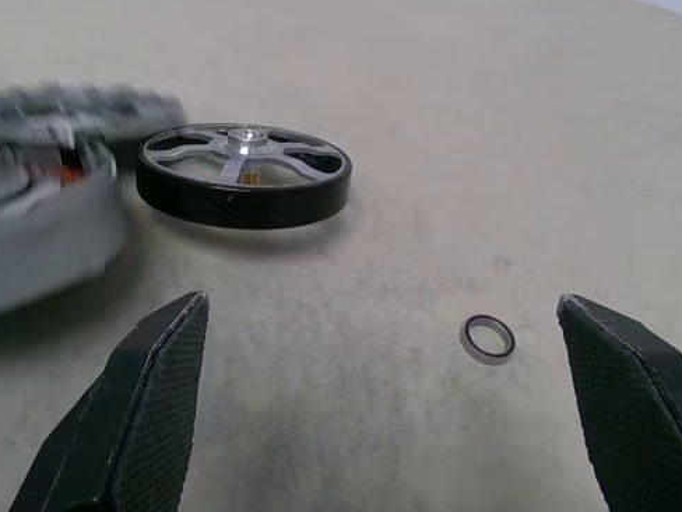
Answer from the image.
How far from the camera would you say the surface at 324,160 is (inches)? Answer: That's 8.3 inches.
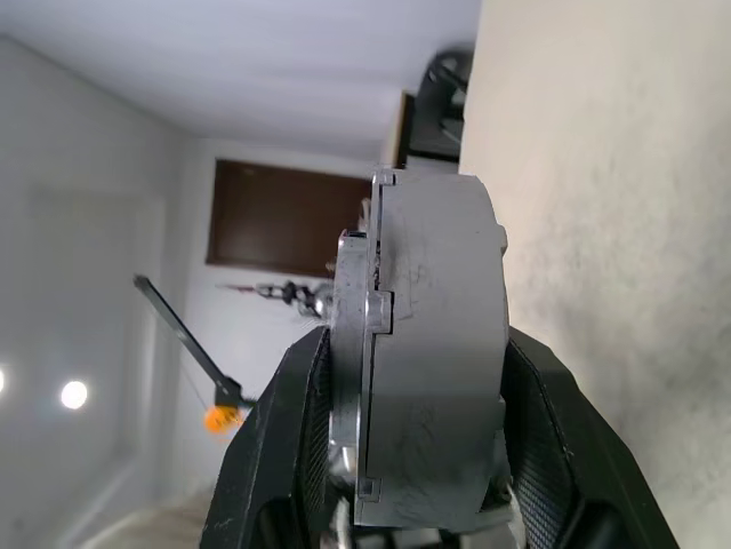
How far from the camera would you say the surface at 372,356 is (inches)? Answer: That's 3.2 inches.
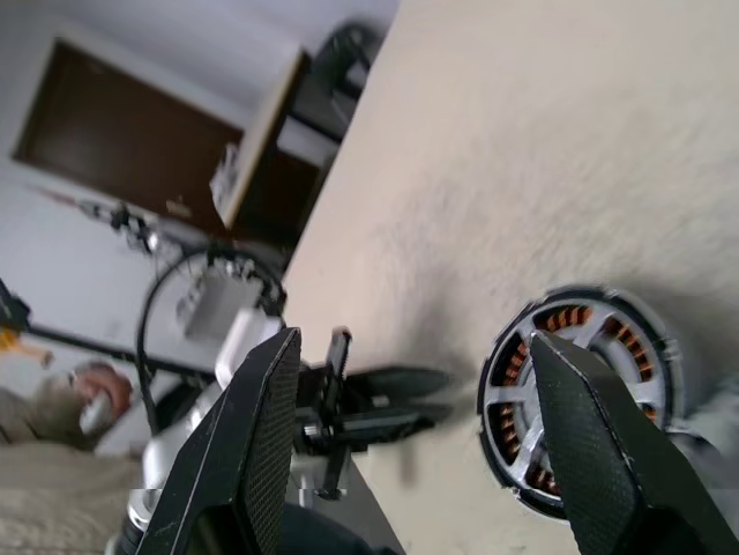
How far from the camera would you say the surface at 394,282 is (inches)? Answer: That's 15.0 inches.
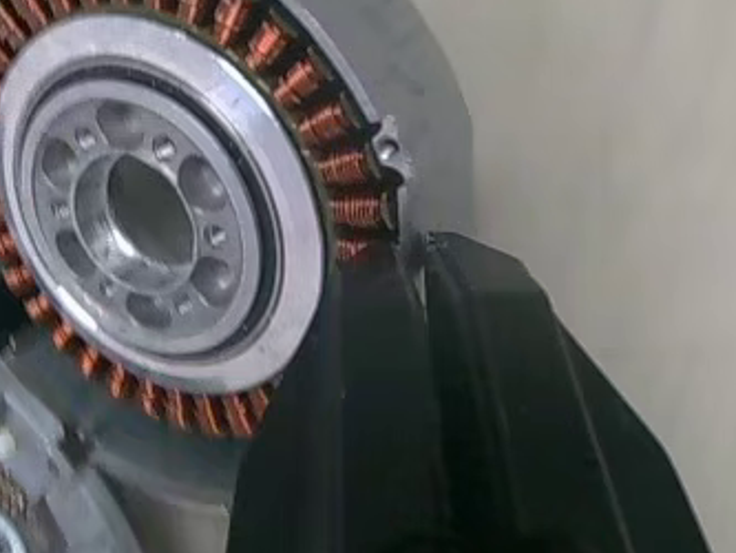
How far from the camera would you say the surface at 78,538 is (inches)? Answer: That's 5.7 inches.
